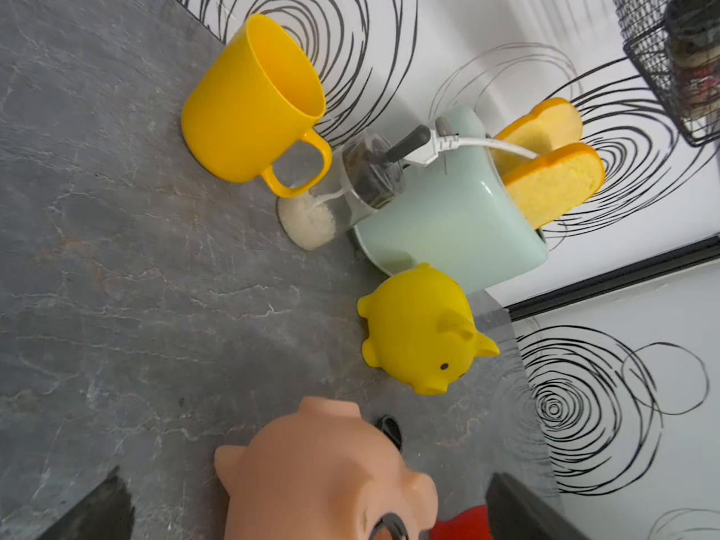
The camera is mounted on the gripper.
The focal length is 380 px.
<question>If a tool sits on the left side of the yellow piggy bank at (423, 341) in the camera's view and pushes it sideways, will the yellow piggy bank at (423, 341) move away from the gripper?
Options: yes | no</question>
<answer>yes</answer>
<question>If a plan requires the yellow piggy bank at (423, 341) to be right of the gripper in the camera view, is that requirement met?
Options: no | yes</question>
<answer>yes</answer>
